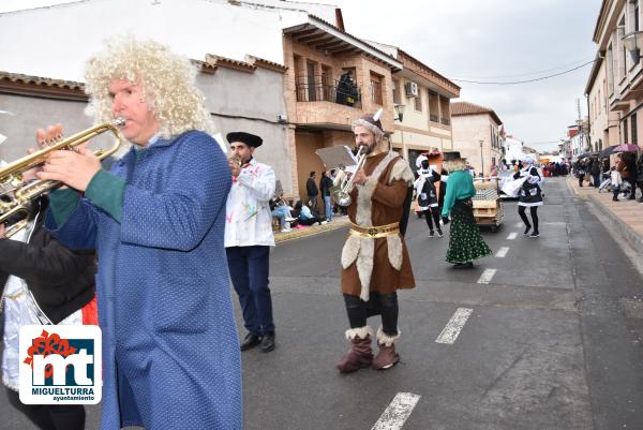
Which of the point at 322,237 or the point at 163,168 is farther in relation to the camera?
the point at 322,237

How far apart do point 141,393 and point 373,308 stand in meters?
2.84

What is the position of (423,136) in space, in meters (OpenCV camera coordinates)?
(6.69, -5.12, 33.88)

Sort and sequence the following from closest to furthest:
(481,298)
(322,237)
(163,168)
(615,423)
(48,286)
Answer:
(163,168)
(48,286)
(615,423)
(481,298)
(322,237)

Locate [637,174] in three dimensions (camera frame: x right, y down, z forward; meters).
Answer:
(11.03, -1.42, 18.09)

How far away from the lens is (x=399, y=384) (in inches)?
153

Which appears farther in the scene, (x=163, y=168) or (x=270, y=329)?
(x=270, y=329)

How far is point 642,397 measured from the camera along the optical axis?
3508 mm

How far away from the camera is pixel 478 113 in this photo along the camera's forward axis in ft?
185

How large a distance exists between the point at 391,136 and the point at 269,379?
25.7m

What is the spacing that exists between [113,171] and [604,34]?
96.7ft

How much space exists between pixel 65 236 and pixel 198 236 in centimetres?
69

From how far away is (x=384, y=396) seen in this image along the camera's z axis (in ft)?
12.1

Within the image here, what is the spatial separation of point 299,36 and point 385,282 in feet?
59.8

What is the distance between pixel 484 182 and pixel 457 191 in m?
5.14

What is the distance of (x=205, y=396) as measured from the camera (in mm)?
1688

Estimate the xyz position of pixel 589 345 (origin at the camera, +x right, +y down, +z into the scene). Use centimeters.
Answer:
(235, 114, 453)

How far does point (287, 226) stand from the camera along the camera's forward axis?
628 inches

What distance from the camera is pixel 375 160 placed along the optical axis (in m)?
4.23

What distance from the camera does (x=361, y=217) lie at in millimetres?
4207

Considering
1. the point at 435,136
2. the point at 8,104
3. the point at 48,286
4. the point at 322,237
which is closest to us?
the point at 48,286

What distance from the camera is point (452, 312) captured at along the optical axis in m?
5.72

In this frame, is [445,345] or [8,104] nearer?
[445,345]
